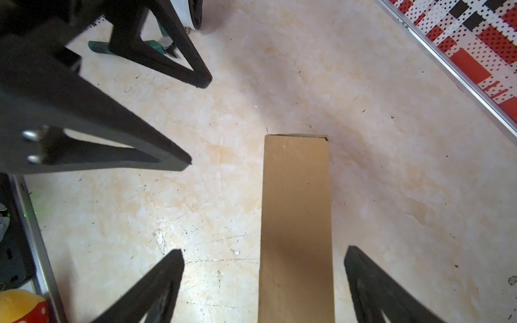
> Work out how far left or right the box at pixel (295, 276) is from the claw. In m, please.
right by 0.023
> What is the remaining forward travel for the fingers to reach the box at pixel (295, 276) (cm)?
1.1
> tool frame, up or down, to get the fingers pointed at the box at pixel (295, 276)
down
